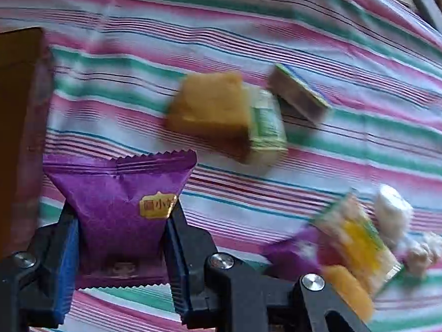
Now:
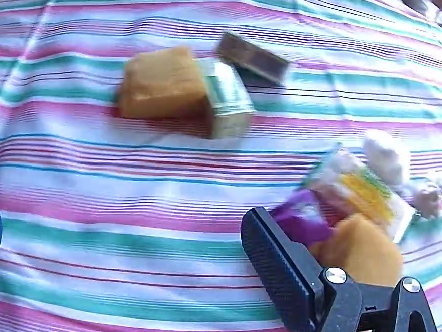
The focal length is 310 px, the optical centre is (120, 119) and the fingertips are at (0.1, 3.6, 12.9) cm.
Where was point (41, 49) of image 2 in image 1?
[102, 45]
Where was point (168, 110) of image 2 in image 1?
[211, 132]
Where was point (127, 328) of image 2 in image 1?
[143, 313]
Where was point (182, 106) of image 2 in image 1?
[224, 131]
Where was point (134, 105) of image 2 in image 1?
[182, 123]
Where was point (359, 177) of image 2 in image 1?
[360, 226]
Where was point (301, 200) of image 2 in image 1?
[304, 238]
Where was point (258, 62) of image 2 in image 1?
[300, 101]
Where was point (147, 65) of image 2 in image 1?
[199, 87]
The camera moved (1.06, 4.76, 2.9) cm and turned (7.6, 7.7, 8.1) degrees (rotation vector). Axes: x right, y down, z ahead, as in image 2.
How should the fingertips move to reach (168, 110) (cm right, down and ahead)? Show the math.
In image 1: (211, 132)
Lens distortion: small
Corrected for the turn = (211, 132) rotated by (-7.6, -7.7, -8.1) degrees = (172, 163)
Shift in y = 163 - 110 = 53 px
Pixels from centre = 163 - 119 = 44 px
Depth = (focal length * move down - pixels from centre * move ahead) / shift = (310 * 4.76 - 44 * 2.9) / 53 = (1475.6 - 127.6) / 53 = 1348 / 53 = 25.4 cm
Right of the camera = (x - centre x) * depth / focal length = (168 - 120) * 25.4 / 310 = 3.9 cm
Down from the camera = (y - centre y) * depth / focal length = (110 - 119) * 25.4 / 310 = -0.7 cm
From the fingertips = (right, down, depth) - fingertips = (3.9, -0.7, 25.4) - (0.1, 3.6, 12.9) = (3.8, -4.3, 12.5) cm
Between the fingers? no
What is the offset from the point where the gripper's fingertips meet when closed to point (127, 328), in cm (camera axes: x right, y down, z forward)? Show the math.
In image 1: (143, 313)
Lens distortion: too large to triangulate
Estimated depth: about 15.9 cm
Right of the camera: about 0.4 cm
Down from the camera: about 12.8 cm
From the fingertips = (right, down, depth) - fingertips = (0.4, 12.8, 15.9) - (0.1, 3.6, 12.9) = (0.3, 9.2, 3.0) cm
Between the fingers? no
